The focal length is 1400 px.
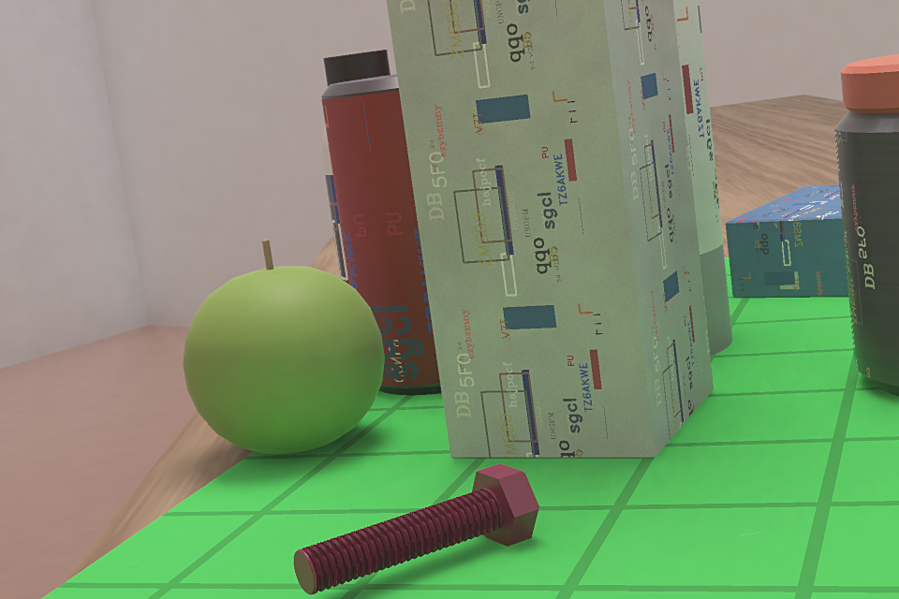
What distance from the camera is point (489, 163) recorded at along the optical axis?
16.78 inches

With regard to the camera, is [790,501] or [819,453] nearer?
[790,501]

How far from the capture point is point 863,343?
0.460 metres

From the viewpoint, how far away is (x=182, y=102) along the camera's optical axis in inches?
168.73

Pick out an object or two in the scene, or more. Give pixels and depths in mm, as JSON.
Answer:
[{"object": "bolt", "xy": [425, 531], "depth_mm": 357}]

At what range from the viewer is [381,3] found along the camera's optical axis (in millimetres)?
3669

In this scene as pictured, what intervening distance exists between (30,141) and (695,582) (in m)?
4.240

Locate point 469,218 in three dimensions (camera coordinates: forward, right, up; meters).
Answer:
(0.433, 0.006, 0.025)

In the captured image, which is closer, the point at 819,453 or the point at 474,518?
the point at 474,518

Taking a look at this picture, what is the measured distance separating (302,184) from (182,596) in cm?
369.5

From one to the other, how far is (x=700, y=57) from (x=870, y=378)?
146 mm

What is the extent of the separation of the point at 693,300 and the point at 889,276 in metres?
0.065

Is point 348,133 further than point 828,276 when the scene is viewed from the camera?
No

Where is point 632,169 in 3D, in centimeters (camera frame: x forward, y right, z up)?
(41.8, 5.5, 3.9)

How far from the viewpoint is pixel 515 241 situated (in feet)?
1.405

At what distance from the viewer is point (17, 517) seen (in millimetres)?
2705

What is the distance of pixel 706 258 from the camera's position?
53.8cm

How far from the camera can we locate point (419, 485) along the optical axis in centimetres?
43.2
